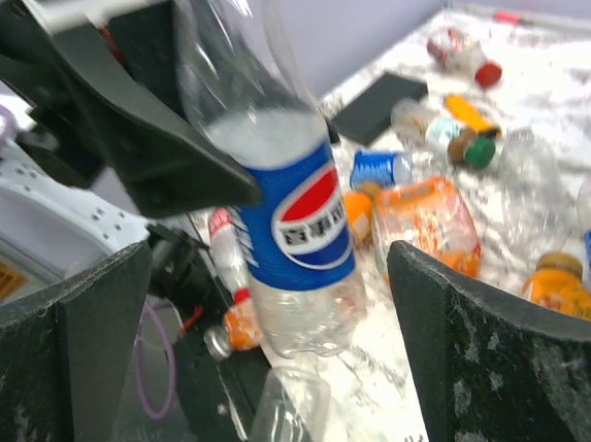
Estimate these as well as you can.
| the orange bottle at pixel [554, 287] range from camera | 0.385 meters |
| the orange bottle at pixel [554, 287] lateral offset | 0.267 meters to the right |
